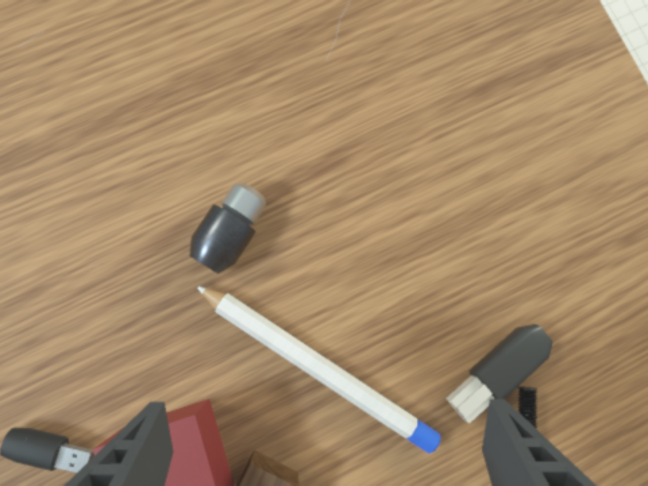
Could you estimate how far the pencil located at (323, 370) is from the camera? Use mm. 216mm
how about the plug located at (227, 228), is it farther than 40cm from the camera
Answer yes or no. No
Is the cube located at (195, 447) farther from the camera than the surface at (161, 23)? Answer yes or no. No
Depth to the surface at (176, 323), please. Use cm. 22.2cm
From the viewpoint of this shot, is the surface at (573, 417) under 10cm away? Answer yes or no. No
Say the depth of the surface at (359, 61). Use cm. 24.3cm
